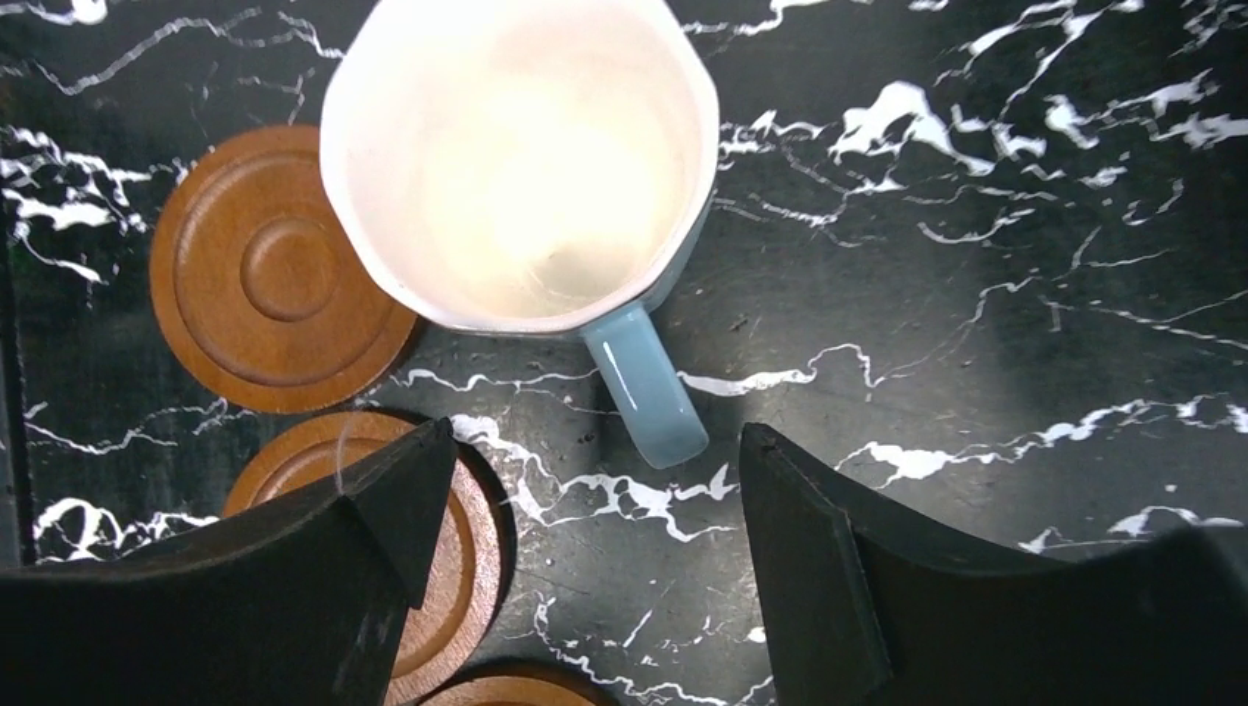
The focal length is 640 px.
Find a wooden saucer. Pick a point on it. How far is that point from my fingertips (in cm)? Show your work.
Where the fingertips would meet: at (591, 435), depth ≈ 14.9 cm
Wooden saucer: at (283, 327), depth ≈ 24.2 cm
Ahead = object depth - fingertip depth = 24.2 - 14.9 = 9.3 cm
Right of the fingertips ≈ -12.2 cm
Down from the fingertips ≈ -3.0 cm
Distance = sqrt(ahead^2 + right^2 + down^2) = sqrt(9.3^2 + (-12.2)^2 + (-3.0)^2) = 15.6 cm
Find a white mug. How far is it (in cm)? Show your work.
Location: (530, 66)
Edges: (342, 222), (697, 235)
Apparent size = sqrt((697 - 342)^2 + (235 - 222)^2) = 355 px
True size ≈ 7.3 cm
Distance from the camera = focal length * true size / apparent size = 640 * 7.3 / 355 = 13.2 cm
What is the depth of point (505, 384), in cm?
24.3
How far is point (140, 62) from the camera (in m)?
0.26
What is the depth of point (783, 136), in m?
0.24
